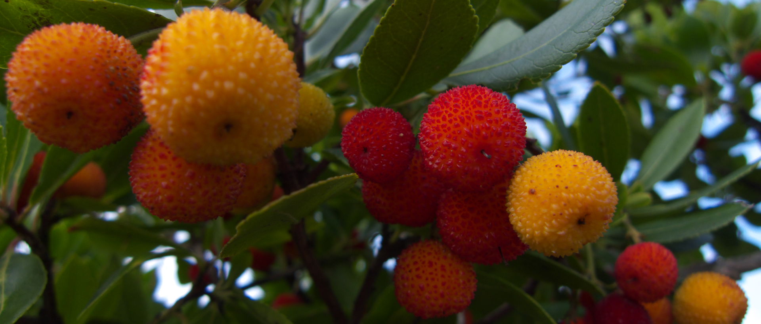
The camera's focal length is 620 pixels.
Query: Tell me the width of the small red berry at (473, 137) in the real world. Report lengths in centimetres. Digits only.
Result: 2
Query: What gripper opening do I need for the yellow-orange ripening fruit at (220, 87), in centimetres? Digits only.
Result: 2
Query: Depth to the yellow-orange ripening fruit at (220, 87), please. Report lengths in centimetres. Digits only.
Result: 9
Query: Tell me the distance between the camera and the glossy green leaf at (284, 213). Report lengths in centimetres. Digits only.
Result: 10
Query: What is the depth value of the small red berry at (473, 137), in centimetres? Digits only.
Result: 11
